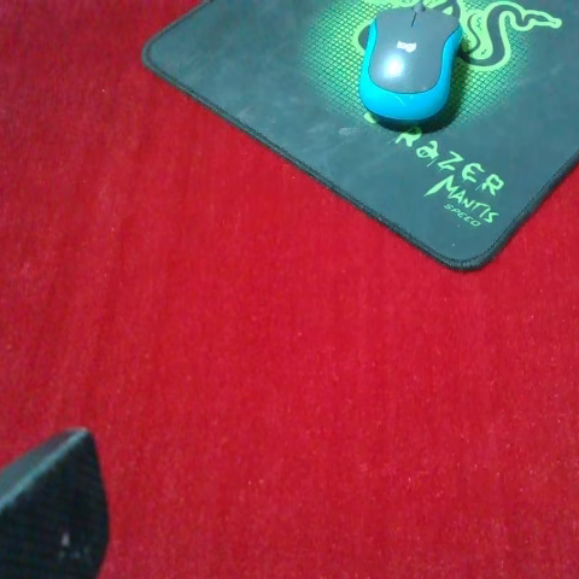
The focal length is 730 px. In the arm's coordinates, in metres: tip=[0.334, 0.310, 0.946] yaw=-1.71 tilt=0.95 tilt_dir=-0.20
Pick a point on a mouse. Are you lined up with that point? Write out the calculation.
Mouse: at (414, 42)
Where the gripper would land if it went straight down: below the image
Error right in the image ≈ 0.033 m
Error up in the image ≈ 0.308 m
Image right, in the arm's axes = (cos(yaw), sin(yaw)) = (cos(-1.71), sin(-1.71)) = (-0.139, -0.990)
Image up, in the arm's axes = (-sin(yaw), cos(yaw)) = (0.990, -0.139)
Move = error right · image right + error up · image up = 0.033 · (-0.139, -0.990) + 0.308 · (0.990, -0.139) = (0.300, -0.075) m
New position = tip + move = (0.334, 0.310) + (0.300, -0.075) = (0.634, 0.235) m
Length of the move = √(0.300² + (-0.075)²) = 0.309 m
Lined up (within 0.02 m)? 0.309 ≥ 0.02, so no
